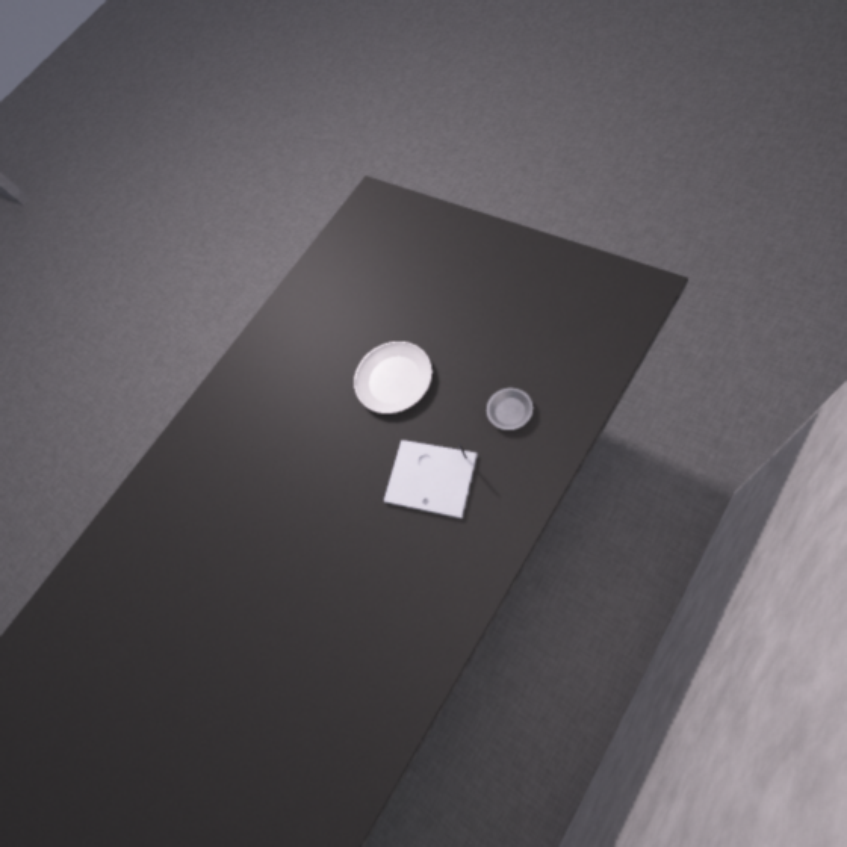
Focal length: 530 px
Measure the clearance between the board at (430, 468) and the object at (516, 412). ~5.6 cm
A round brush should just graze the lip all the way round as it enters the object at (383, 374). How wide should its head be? ~14.5 cm
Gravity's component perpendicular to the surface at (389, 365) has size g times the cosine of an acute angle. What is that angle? ~2 deg
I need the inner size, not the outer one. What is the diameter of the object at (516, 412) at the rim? ~7.0 cm
